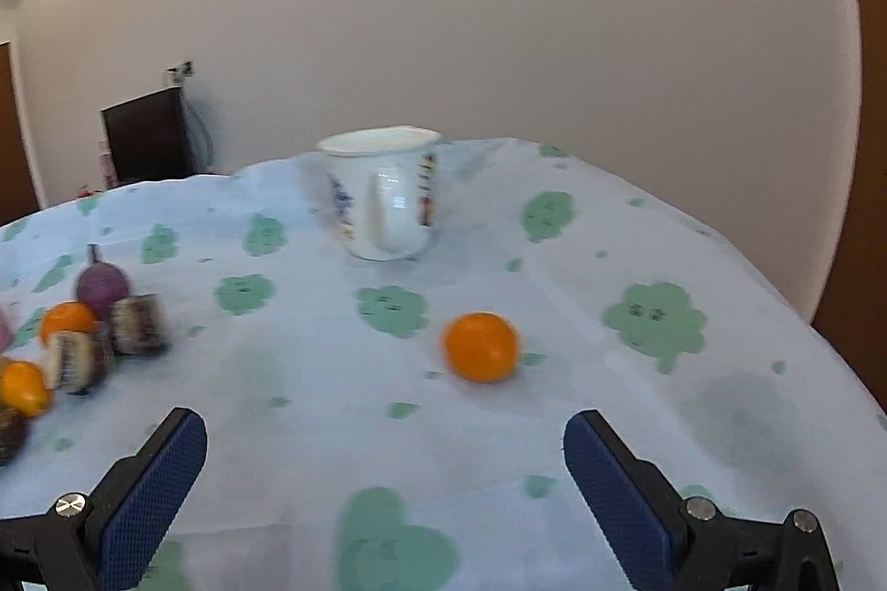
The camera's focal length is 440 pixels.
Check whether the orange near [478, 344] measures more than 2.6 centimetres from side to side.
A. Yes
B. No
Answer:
A.
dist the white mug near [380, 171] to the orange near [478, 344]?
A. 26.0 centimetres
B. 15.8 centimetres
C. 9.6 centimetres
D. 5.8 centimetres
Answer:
B.
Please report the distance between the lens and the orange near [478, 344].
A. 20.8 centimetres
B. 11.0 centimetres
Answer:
A.
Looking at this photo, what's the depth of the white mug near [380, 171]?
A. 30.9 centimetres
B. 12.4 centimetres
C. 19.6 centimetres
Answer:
A.
